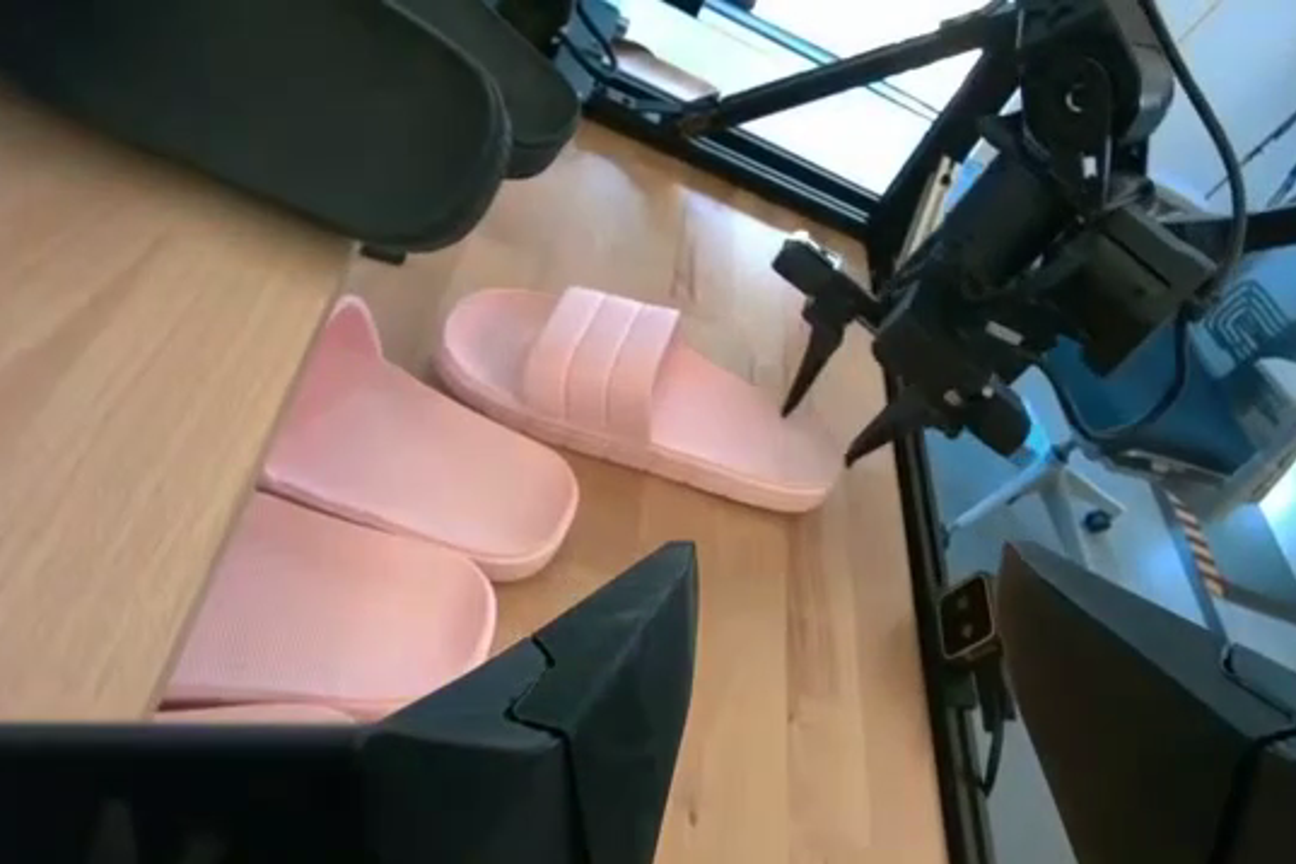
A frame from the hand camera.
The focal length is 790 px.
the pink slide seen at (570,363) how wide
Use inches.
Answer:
3.7 inches
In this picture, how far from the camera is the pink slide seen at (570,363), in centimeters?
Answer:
43.3 centimeters
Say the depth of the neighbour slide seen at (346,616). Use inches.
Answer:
12.6 inches
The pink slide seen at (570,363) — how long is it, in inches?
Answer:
10.3 inches
